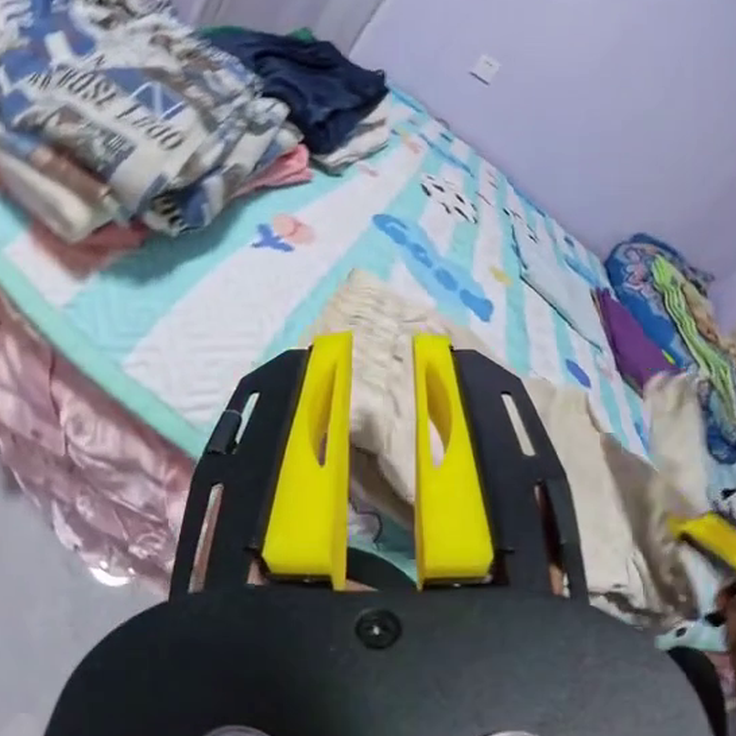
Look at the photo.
Point (88,340) lies at roughly 22.5 cm from the camera.
Taking point (506,634) as the reference, point (665,271) is farther away by 124.9 cm.
Relative to the camera, point (545,22) sits at a depth of 101.2 cm.
Comparing how far point (77,504) and point (449,88) are from the camera, the farther is point (449,88).
Point (545,22) and point (538,186) are 74.2 cm apart.
